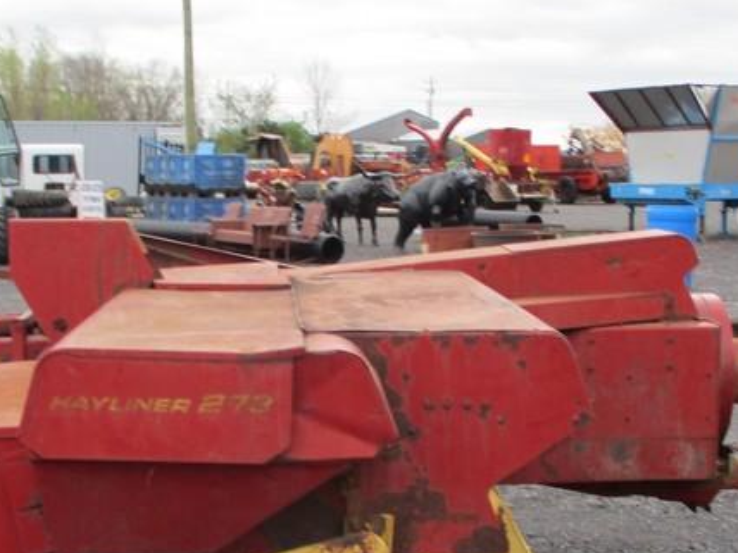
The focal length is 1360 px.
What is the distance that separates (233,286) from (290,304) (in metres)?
0.41

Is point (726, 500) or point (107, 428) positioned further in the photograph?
point (726, 500)

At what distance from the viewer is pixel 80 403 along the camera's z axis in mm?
2686

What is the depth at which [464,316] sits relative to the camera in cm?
320

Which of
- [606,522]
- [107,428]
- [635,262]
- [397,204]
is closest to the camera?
[107,428]

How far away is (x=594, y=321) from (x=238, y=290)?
3.20ft

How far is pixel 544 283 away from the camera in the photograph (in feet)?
12.8

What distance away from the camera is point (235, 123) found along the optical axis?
237 ft

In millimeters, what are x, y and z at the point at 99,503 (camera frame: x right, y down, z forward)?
(-573, 482, 2838)

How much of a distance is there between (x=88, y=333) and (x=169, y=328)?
0.18 m

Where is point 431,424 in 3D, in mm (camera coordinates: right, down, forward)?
(142, 336, 3069)

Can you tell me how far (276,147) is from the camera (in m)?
34.0

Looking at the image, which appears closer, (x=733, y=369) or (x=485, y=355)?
(x=485, y=355)

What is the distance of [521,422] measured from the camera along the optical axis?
3.06m

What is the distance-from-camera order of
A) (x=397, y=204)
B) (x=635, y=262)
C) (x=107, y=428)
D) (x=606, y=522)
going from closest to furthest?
(x=107, y=428) < (x=635, y=262) < (x=606, y=522) < (x=397, y=204)

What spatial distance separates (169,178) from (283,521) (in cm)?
2182

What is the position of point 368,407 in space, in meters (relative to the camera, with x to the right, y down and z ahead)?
(0.00, 0.27, 2.78)

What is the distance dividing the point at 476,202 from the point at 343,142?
1163cm

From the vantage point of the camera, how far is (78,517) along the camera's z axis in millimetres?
2841

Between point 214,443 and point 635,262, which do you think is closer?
point 214,443

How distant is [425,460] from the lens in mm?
3077

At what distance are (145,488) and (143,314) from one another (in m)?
0.52

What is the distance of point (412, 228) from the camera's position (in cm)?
2017
